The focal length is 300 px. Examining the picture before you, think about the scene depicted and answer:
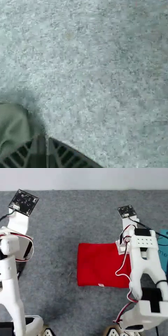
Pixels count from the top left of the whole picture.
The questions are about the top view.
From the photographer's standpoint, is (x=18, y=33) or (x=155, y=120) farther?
(x=18, y=33)

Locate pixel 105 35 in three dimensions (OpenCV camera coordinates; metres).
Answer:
(0.023, -0.050, 0.313)

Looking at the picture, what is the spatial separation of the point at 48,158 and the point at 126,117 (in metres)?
0.186

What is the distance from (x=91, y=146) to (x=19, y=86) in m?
0.101

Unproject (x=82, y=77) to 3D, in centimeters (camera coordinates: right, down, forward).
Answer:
(-0.1, -0.7, 31.0)

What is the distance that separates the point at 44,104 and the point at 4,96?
1.87 inches

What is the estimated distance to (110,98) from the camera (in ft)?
0.993

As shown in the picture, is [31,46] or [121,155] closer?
[121,155]

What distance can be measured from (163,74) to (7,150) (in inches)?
6.82

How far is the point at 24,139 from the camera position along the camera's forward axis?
0.290m

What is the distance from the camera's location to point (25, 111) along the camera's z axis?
0.989 feet

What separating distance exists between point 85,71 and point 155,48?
0.239 ft

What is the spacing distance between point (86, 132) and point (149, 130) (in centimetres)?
6.2

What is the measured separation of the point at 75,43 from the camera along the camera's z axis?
12.47 inches

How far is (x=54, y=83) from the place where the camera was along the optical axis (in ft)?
1.029

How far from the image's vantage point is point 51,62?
31.8 cm

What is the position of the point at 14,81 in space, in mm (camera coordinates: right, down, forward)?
(-77, -3, 320)

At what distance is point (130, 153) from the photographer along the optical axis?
0.292 m

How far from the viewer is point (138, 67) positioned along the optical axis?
0.303 meters

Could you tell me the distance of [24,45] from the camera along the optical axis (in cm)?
32.5
